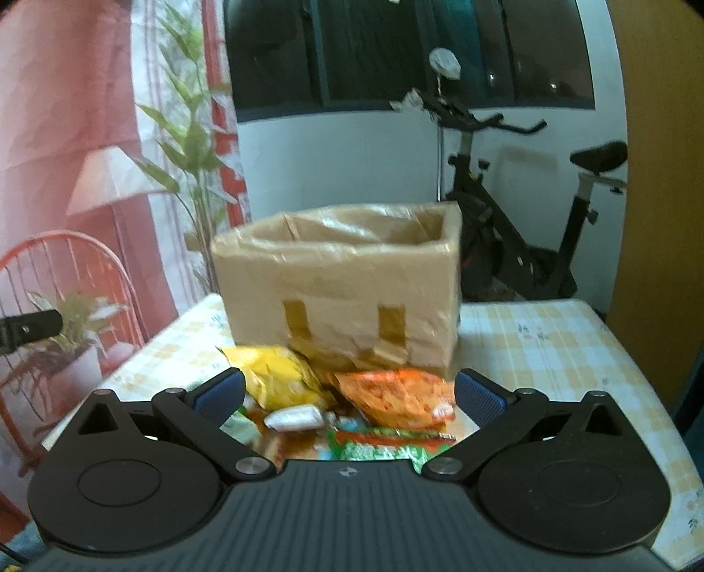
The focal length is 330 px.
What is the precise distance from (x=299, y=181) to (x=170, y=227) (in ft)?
2.40

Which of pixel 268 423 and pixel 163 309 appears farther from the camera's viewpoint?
pixel 163 309

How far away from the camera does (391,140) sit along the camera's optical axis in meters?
1.51

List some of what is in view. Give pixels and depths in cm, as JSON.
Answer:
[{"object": "orange bag", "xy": [396, 396], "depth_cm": 28.1}, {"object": "exercise bike", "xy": [501, 224], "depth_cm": 123.1}, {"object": "small white packet", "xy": [295, 418], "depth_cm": 30.1}, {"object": "yellow bag", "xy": [277, 379], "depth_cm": 33.1}, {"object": "checked table", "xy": [550, 348], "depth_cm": 45.4}, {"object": "green packet", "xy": [387, 449], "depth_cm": 27.2}]

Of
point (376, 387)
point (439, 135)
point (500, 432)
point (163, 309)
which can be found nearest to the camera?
point (500, 432)

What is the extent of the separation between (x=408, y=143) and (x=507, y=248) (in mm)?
751

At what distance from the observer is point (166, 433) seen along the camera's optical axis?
75 millimetres

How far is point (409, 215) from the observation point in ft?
1.54

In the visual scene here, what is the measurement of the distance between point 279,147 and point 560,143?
3.906 feet

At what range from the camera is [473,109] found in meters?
1.45

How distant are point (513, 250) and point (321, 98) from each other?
1113 mm

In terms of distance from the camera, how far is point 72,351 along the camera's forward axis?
45.4 cm

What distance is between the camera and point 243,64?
1180 mm

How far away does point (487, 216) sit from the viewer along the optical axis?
49.80 inches

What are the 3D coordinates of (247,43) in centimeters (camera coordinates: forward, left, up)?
(114.5, 47.3, 114.5)

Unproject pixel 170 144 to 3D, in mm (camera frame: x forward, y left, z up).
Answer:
(659, 438, 360)

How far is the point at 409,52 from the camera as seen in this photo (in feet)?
5.00

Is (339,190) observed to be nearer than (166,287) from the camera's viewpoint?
No
